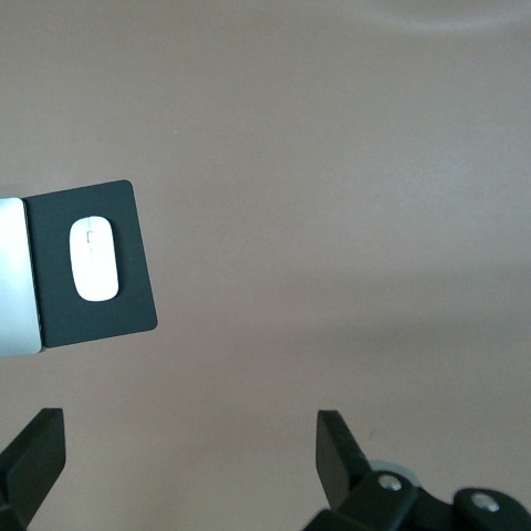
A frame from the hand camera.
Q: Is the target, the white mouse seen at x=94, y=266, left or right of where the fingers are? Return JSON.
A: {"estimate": "left"}
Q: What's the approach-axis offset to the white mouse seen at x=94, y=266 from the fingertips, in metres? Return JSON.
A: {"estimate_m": 0.416}
